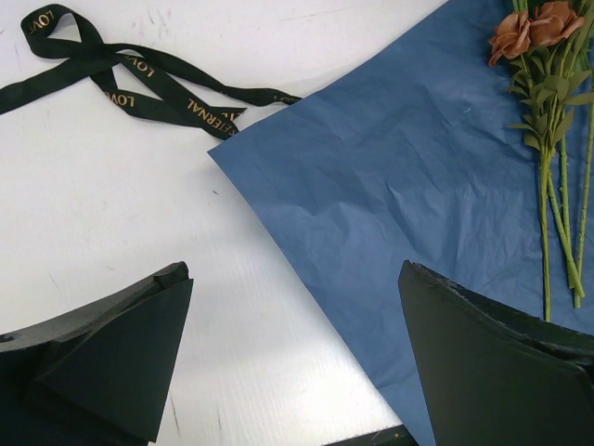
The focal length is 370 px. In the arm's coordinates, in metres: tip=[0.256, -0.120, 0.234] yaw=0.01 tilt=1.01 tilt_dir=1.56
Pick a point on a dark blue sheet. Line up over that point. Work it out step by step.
Dark blue sheet: at (396, 164)
Going straight down, the gripper lands at: (289, 271)
Gap right in the picture ≈ 0.108 m
Gap up in the picture ≈ 0.108 m
Picture right, in the arm's axes = (cos(yaw), sin(yaw)) = (cos(0.01), sin(0.01)) = (1.000, 0.010)
Picture up, in the arm's axes = (-sin(yaw), cos(yaw)) = (-0.010, 1.000)
Move = gap right × picture right + gap up × picture up = 0.108 × (1.000, 0.010) + 0.108 × (-0.010, 1.000) = (0.107, 0.109) m
New position = tip + move = (0.256, -0.120) + (0.107, 0.109) = (0.363, -0.011) m
Distance to move = √(0.107² + 0.109²) = 0.153 m
Lined up already (within 0.02 m)? 0.153 ≥ 0.02, so no
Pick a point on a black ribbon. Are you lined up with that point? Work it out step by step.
Black ribbon: at (91, 58)
Going straight down, the gripper lands at: (289, 271)
Gap right in the picture ≈ -0.211 m
Gap up in the picture ≈ 0.223 m
Picture right, in the arm's axes = (cos(yaw), sin(yaw)) = (cos(0.01), sin(0.01)) = (1.000, 0.010)
Picture up, in the arm's axes = (-sin(yaw), cos(yaw)) = (-0.010, 1.000)
Move = gap right × picture right + gap up × picture up = -0.211 × (1.000, 0.010) + 0.223 × (-0.010, 1.000) = (-0.213, 0.221) m
New position = tip + move = (0.256, -0.120) + (-0.213, 0.221) = (0.043, 0.101) m
Distance to move = √((-0.213)² + 0.221²) = 0.307 m
Lined up (within 0.02 m)? 0.307 ≥ 0.02, so no
